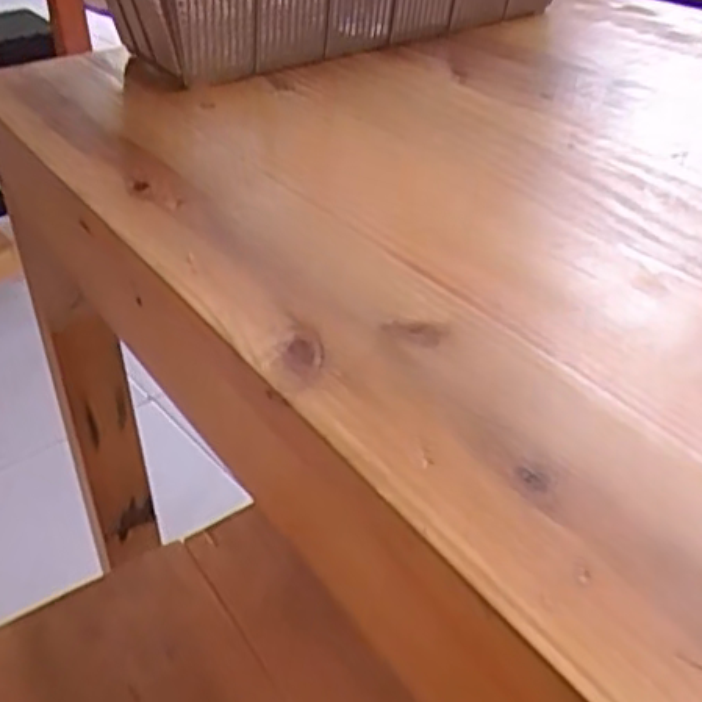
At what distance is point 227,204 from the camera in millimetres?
396

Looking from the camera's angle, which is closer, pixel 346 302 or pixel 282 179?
pixel 346 302

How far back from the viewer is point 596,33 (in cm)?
59.4

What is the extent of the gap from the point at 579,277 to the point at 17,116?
35.1 cm

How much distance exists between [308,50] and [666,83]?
241 millimetres

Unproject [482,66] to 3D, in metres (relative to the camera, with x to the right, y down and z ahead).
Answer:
(0.084, -0.183, 0.549)

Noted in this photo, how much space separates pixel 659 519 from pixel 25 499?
1659 mm

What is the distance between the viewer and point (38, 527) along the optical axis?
5.573 ft

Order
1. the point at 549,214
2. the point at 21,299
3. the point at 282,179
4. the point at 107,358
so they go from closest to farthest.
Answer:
the point at 549,214 < the point at 282,179 < the point at 107,358 < the point at 21,299

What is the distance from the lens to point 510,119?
466mm

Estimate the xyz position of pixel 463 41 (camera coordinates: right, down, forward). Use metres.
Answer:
(0.079, -0.218, 0.600)

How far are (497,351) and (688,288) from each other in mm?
84

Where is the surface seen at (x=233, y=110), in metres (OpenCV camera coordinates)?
(-0.069, -0.142, 0.503)

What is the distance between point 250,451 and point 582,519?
0.143 meters

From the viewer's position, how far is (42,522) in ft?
5.581

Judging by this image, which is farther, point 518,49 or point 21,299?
point 21,299

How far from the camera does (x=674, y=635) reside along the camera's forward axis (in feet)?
0.649

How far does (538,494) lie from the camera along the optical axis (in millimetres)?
233

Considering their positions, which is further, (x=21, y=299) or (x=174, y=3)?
(x=21, y=299)

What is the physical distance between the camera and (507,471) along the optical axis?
24.0 cm

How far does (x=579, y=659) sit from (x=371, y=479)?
72 millimetres

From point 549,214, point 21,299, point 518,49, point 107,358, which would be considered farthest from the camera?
point 21,299

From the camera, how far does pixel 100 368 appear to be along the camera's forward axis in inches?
27.56
